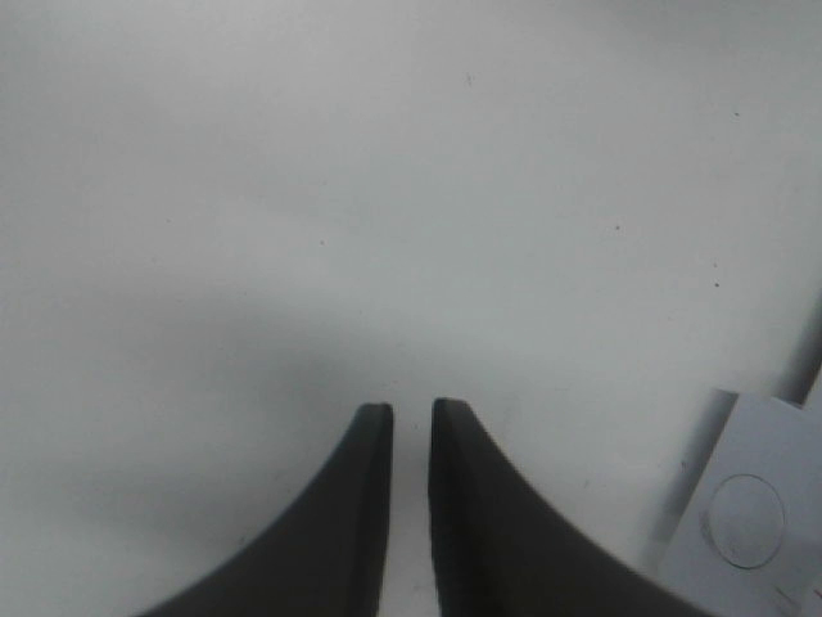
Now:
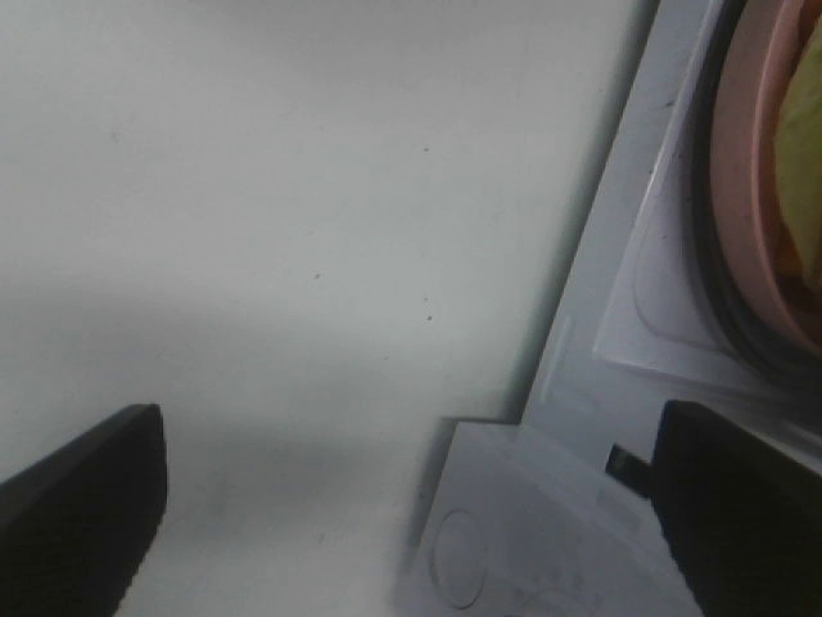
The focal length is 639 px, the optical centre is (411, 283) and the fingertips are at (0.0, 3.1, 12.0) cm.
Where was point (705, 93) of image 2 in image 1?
out of view
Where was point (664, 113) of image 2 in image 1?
out of view
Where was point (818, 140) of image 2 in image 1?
out of view
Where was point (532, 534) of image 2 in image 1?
out of view
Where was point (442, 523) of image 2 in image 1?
[719, 487]
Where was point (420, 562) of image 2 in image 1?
[686, 526]
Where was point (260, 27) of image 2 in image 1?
out of view
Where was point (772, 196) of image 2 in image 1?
out of view
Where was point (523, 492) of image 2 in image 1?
out of view
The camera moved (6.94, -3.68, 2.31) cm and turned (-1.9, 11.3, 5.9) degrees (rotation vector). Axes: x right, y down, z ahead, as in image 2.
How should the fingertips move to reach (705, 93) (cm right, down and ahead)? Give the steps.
Same point in image 1: out of view, so can't triangulate
Depth: about 26.4 cm
Right of the camera: about 12.0 cm
Down from the camera: about -7.7 cm
From the fingertips = (right, down, depth) - fingertips = (12.0, -7.7, 26.4) - (0.0, 3.1, 12.0) = (12.0, -10.8, 14.4) cm
Would closing now pinch that exact spot? no
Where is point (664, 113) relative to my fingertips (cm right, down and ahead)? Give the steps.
Same point in image 1: out of view, so can't triangulate
Depth: about 26.0 cm
Right of the camera: about 10.2 cm
Down from the camera: about -6.8 cm
From the fingertips = (right, down, depth) - fingertips = (10.2, -6.8, 26.0) - (0.0, 3.1, 12.0) = (10.2, -9.9, 14.0) cm
Would closing now pinch that exact spot? no
